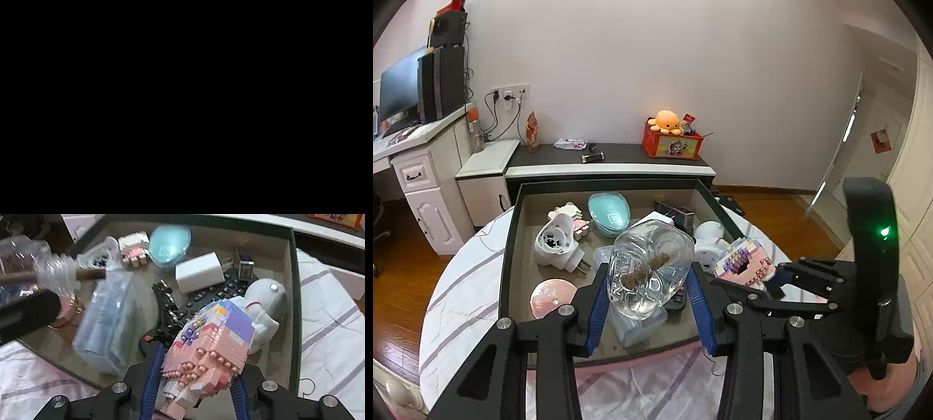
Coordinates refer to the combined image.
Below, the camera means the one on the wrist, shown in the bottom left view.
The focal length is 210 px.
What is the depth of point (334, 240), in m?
0.826
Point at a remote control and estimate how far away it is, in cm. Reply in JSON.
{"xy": [196, 301], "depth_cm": 21.8}
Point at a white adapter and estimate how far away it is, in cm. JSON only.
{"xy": [199, 268], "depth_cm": 21.8}
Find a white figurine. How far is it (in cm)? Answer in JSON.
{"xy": [264, 301], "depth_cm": 17.1}
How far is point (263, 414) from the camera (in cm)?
6.7
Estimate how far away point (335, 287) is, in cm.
23.6
